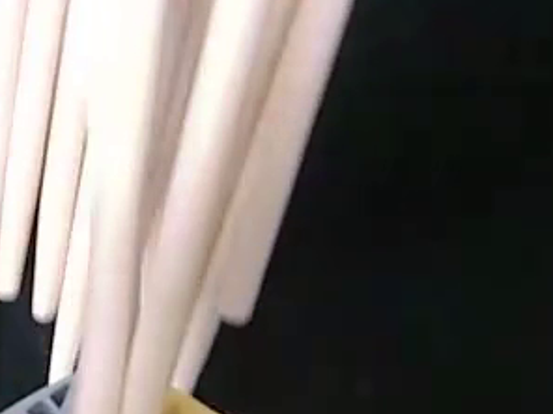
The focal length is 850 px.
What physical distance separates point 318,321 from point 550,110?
0.049 m

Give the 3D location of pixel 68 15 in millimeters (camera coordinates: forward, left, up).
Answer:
(117, 29, 27)

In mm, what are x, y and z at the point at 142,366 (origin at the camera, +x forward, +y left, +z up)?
(111, 18, -21)

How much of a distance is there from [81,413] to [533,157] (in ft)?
0.262

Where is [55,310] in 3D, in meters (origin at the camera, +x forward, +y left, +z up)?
(0.140, 0.037, -0.018)

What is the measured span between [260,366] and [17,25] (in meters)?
0.073

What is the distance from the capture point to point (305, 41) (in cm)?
11.2

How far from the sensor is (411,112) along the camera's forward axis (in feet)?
0.438

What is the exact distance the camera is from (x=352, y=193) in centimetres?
13.9

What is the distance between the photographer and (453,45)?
0.425 feet

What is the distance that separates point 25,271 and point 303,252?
0.047 meters

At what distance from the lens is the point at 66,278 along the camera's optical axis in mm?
137

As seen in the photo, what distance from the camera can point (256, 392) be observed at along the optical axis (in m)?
0.156

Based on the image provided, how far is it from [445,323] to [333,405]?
0.084 feet

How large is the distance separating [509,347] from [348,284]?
0.109 ft

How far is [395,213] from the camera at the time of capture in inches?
5.58

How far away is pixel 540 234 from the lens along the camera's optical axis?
0.147 m

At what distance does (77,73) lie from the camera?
12.0cm
